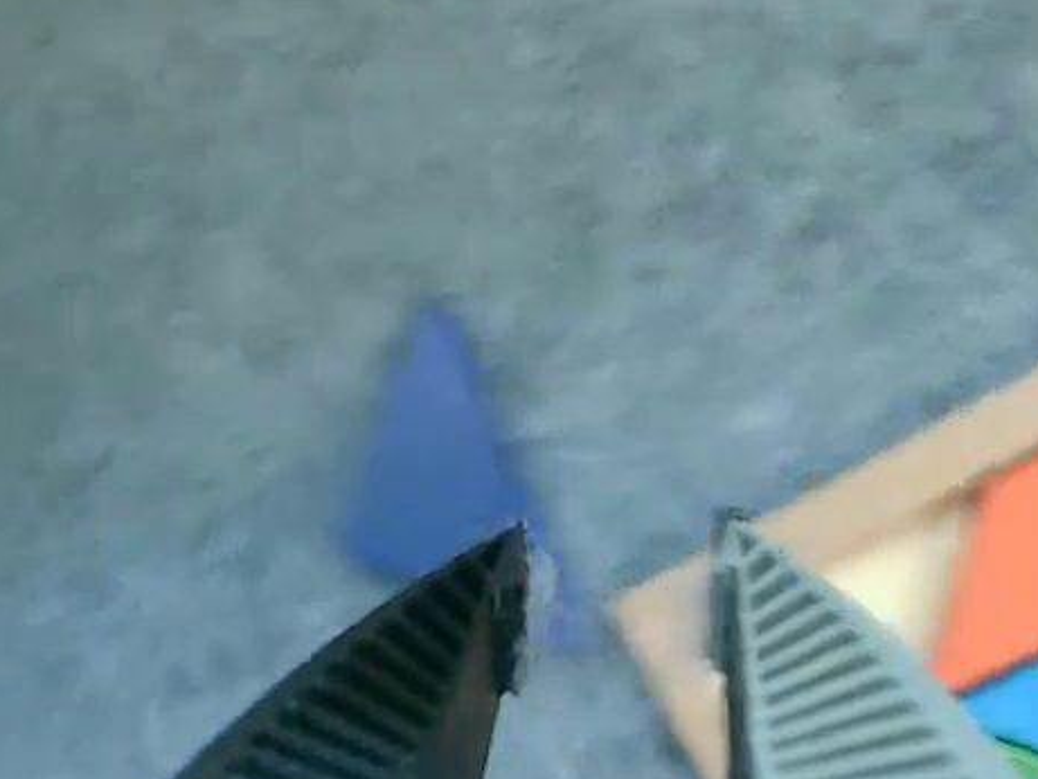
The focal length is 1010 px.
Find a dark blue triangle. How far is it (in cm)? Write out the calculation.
Position in the image: (440, 489)
Endpoints: (343, 540), (509, 470)
Size in pixels = sqrt((509 - 343)^2 + (540 - 470)^2) = 180 px
Physical size: about 3.1 cm
Depth = focal length * physical size / size in pixels = 1010 * 3.1 / 180 = 17.4 cm
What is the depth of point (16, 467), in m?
0.194
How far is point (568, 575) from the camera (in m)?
0.179
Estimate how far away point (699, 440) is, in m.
0.178
